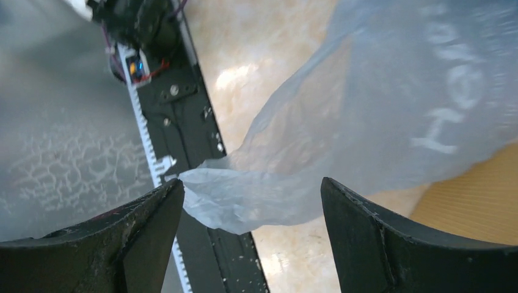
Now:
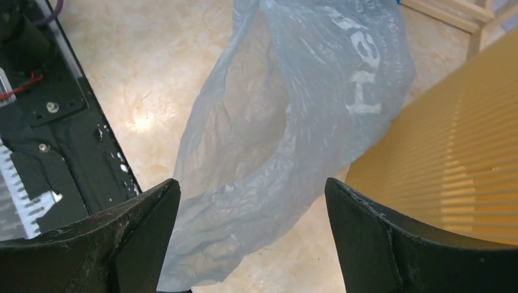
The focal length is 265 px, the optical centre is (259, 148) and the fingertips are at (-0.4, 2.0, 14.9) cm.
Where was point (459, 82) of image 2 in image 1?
out of view
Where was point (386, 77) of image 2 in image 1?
[484, 119]
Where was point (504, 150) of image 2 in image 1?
out of view
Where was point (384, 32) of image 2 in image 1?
[510, 66]
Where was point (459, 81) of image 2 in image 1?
out of view
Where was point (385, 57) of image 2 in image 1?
[492, 97]
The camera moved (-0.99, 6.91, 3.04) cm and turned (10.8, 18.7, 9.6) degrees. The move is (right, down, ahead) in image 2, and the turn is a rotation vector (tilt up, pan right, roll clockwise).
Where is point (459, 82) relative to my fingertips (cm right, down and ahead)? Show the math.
Match in image 1: out of view, so can't triangulate
Estimated depth ≈ 21.4 cm
Right of the camera ≈ 16.4 cm
Down from the camera ≈ -5.4 cm
From the fingertips = (right, down, depth) - fingertips = (16.4, -5.4, 21.4) - (-0.4, 2.0, 14.9) = (16.8, -7.4, 6.5) cm
Between the fingers? no
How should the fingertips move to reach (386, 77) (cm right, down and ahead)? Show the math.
Match in image 1: (484, 119)
Lens distortion: small
Without the rotation = (484, 119) rotated by (-10.8, -18.7, -9.6) degrees = (360, 146)
Parallax in y = 146 - 77 = 69 px
Pixels from centre = 146 - 148 = -2 px
Depth = (focal length * move down - pixels from centre * move ahead) / parallax = (265 * 6.91 - (-2) * 3.04) / 69 = (1831.15 - (-6.08)) / 69 = 1837.23 / 69 = 26.6 cm
Right of the camera ≈ 13.0 cm
Down from the camera ≈ -7.2 cm
From the fingertips = (right, down, depth) - fingertips = (13.0, -7.2, 26.6) - (-0.4, 2.0, 14.9) = (13.4, -9.2, 11.7) cm
Between the fingers? no
